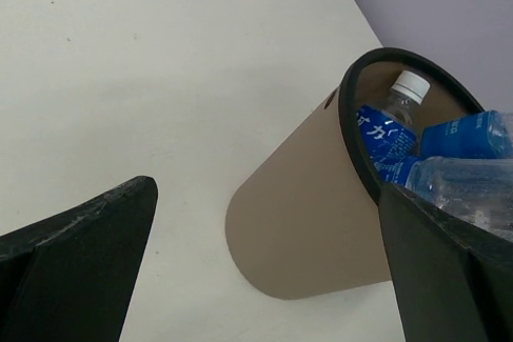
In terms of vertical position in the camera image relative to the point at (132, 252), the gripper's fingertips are further up.
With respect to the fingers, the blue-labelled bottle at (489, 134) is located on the right.
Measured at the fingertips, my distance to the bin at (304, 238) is 8 in.
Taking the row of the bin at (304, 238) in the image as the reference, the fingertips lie above it.
